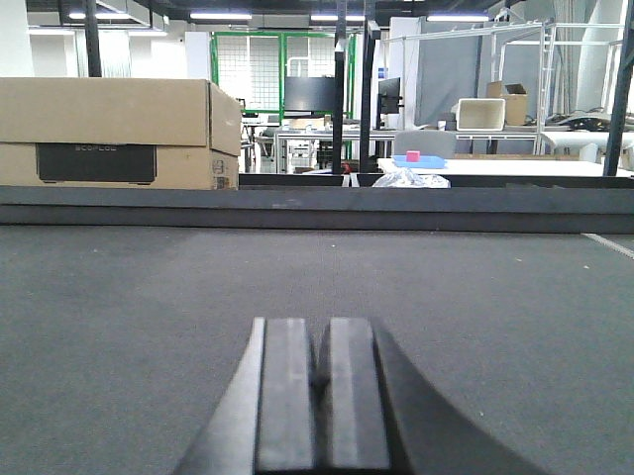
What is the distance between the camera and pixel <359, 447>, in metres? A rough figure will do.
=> I'd say 0.08 metres.
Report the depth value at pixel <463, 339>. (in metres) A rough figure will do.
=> Close to 0.48 metres.
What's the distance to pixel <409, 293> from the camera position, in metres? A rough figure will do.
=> Roughly 0.60 metres.
